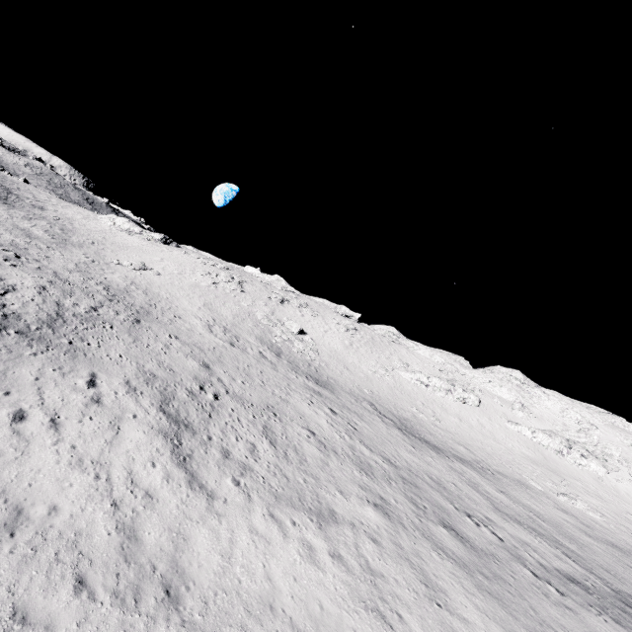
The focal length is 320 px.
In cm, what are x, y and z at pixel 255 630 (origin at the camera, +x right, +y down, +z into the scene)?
(-148, 768, 772)

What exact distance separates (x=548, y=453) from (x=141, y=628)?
48380mm

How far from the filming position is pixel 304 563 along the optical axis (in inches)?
402

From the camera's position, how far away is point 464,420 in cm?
4184

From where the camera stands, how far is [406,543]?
13039mm

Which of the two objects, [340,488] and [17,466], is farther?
[340,488]

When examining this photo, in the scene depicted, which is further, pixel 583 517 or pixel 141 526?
pixel 583 517

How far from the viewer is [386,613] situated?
957 cm

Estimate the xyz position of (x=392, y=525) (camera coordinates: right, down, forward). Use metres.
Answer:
(3.35, 9.19, 13.84)

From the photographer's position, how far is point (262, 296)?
49688mm

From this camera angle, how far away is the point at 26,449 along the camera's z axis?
9.55m

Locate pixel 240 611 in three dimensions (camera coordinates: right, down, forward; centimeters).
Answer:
(-191, 749, 800)

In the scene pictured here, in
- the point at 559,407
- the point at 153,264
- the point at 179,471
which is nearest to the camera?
the point at 179,471

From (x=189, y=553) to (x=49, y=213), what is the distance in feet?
175

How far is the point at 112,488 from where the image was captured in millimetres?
9727

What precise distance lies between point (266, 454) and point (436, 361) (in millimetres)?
52381

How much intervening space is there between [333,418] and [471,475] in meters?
13.2

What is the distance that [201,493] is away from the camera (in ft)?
36.7

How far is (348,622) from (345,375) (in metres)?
30.8

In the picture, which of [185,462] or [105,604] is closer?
[105,604]

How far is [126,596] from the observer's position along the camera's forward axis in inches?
286

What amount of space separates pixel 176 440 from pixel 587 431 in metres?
56.9

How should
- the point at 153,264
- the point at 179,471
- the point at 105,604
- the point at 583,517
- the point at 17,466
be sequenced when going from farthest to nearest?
the point at 153,264, the point at 583,517, the point at 179,471, the point at 17,466, the point at 105,604
